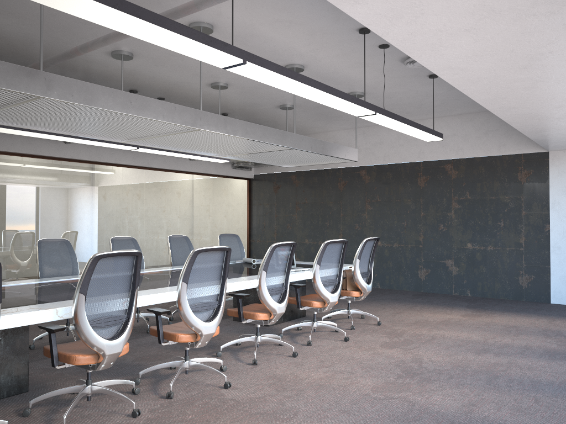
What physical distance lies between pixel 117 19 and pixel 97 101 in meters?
1.53

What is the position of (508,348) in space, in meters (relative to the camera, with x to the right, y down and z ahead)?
(2.42, 1.46, 5.27)

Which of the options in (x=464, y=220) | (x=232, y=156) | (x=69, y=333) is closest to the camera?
(x=69, y=333)

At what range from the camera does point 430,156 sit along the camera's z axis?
9436 mm

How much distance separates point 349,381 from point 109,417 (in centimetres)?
192

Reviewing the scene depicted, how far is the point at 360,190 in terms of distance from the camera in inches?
407

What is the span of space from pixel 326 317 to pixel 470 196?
3902 mm

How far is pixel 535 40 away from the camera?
10.5ft

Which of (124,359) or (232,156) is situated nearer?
(124,359)

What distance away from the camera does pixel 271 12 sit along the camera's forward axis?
4.66 meters

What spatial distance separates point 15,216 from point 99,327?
5.33 meters

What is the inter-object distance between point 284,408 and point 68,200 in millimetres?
6312

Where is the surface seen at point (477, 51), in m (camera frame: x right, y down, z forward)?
(1.35, -1.12, 3.40)

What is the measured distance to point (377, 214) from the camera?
10.1m

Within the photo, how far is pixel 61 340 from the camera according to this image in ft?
18.4

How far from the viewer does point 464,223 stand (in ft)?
29.6

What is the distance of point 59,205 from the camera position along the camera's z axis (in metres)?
8.28

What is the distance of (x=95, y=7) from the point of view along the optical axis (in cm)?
250

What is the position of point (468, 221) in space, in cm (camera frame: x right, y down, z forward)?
(340, 18, 899)

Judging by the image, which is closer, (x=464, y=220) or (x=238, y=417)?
(x=238, y=417)

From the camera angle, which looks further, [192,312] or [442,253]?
[442,253]

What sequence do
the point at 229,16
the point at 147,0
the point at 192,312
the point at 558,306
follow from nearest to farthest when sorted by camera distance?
the point at 192,312 → the point at 147,0 → the point at 229,16 → the point at 558,306

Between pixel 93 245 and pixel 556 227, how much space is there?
7.96m
